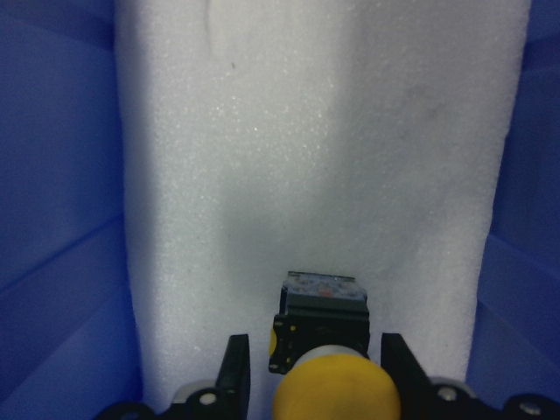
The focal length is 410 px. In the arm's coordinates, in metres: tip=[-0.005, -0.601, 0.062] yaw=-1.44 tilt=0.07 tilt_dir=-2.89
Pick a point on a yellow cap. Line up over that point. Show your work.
Yellow cap: at (337, 389)
Spot straight below the gripper: (308, 318)
Gap right in the picture ≈ 0.004 m
Gap up in the picture ≈ 0.014 m (measured parallel to the ground, though from here the point appears below the landing spot)
Picture right, in the arm's axes = (cos(yaw), sin(yaw)) = (cos(-1.44), sin(-1.44)) = (0.130, -0.991)
Picture up, in the arm's axes = (-sin(yaw), cos(yaw)) = (0.991, 0.130)
Move = gap right × picture right + gap up × picture up = 0.004 × (0.130, -0.991) + 0.014 × (0.991, 0.130) = (0.014, -0.002) m
New position = tip + move = (-0.005, -0.601) + (0.014, -0.002) = (0.009, -0.603) m
Distance to move = √(0.014² + (-0.002)²) = 0.014 m
Lined up before moving (within 0.02 m)? 0.014 < 0.02, so yes
